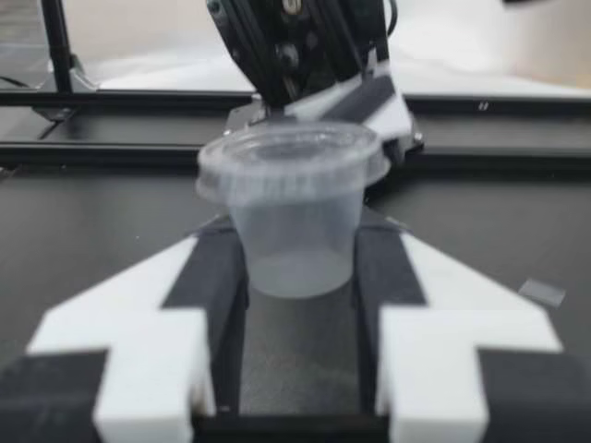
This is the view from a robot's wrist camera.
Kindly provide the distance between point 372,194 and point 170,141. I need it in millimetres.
roughly 236mm

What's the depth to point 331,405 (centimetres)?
Somewhere near 31.5cm.

